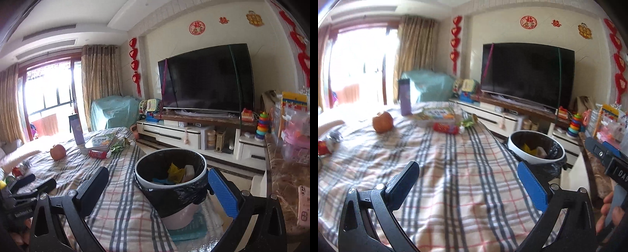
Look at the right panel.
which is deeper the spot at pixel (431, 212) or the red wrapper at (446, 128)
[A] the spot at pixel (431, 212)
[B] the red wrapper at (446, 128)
B
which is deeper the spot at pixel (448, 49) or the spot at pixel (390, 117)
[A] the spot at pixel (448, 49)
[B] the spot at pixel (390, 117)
A
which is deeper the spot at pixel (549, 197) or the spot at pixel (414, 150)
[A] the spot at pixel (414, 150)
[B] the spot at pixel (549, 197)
A
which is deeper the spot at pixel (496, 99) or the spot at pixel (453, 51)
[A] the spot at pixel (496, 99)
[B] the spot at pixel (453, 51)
B
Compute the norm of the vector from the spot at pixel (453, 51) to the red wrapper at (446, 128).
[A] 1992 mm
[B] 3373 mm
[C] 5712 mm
A
